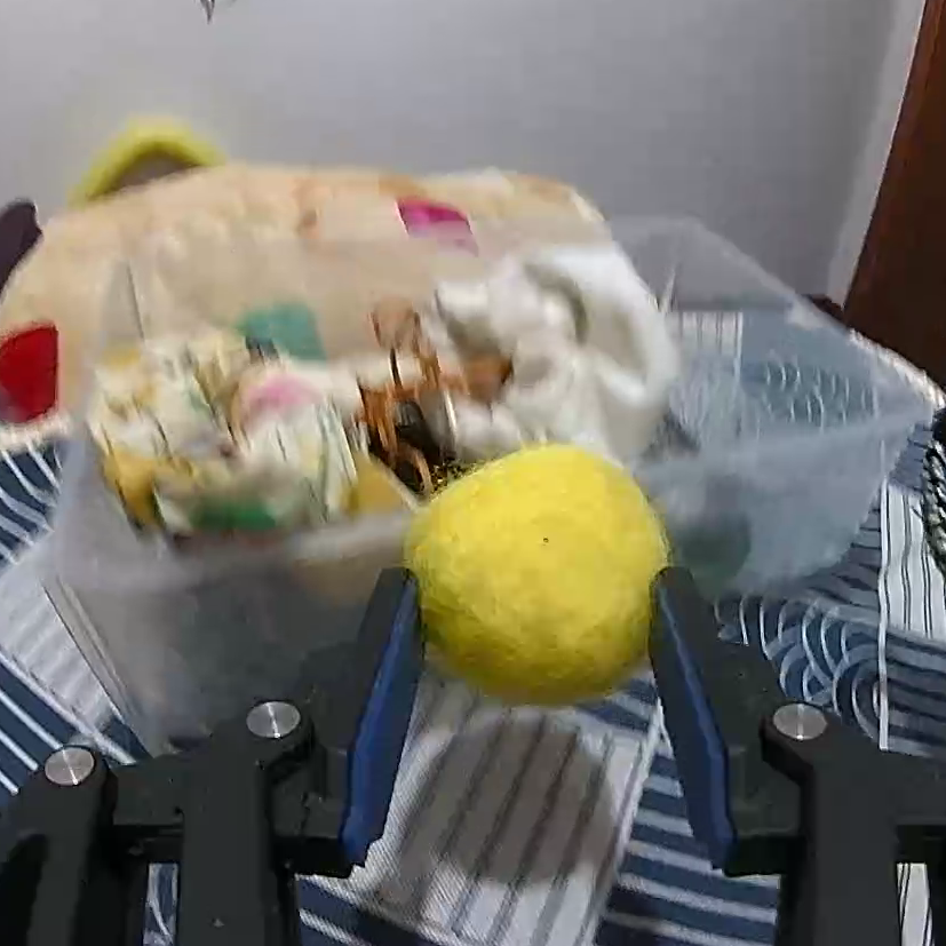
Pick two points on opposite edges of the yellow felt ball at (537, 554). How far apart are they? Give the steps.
Actual size ~ 4.4 cm
Edges: (510, 455), (577, 700)
Size in the image = sqrt((577 - 510)**2 + (700 - 455)**2) = 254 px
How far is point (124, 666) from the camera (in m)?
0.134
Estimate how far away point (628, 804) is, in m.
0.167
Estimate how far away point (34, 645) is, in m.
0.174
